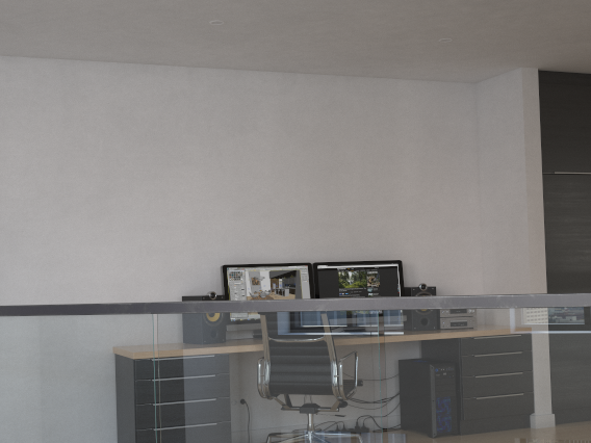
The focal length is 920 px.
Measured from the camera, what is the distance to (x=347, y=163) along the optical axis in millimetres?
7027

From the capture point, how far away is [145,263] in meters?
6.35

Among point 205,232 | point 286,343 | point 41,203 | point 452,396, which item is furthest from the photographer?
point 205,232

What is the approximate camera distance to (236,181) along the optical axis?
21.9ft

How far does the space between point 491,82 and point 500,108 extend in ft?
0.82

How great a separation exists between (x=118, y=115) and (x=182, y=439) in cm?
305

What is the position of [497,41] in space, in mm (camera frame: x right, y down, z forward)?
(1337, -1192, 6167)

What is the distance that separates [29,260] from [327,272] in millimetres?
2119

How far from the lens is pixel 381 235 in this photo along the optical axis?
7.11m

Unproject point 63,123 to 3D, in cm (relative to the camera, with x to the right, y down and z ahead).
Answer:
(-156, -66, 620)

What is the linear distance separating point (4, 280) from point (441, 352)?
3.48 meters

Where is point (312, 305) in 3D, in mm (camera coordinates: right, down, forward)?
(68, 335, 3683)

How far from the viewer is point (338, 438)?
3.64m

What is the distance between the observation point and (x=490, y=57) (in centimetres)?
664

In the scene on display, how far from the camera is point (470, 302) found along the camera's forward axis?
3452mm

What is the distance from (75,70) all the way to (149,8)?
1308 millimetres

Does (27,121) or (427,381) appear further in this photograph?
(27,121)

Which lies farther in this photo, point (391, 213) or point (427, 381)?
point (391, 213)

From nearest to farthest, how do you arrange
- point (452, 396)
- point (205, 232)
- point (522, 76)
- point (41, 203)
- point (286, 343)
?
point (452, 396) < point (286, 343) < point (41, 203) < point (205, 232) < point (522, 76)

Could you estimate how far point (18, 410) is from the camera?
4.22 meters

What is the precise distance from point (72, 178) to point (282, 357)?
9.73 feet

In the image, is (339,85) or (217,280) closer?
(217,280)

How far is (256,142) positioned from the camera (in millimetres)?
6743
